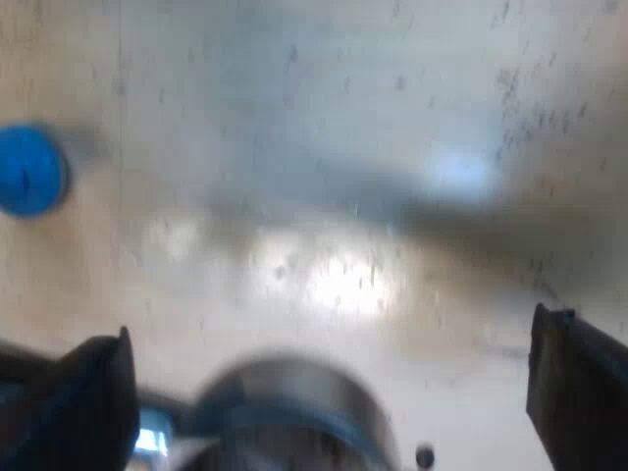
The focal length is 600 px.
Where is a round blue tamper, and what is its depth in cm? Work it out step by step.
Pixel: (29, 169)
Edge pixels: (35, 124), (35, 216)
Apparent size = 216 - 124 = 92 px
Real size: about 5.1 cm
Depth = focal length * real size / apparent size = 600 * 5.1 / 92 = 33.3 cm
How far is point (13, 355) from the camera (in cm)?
36.1
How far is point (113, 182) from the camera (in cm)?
32.0
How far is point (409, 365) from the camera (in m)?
0.279
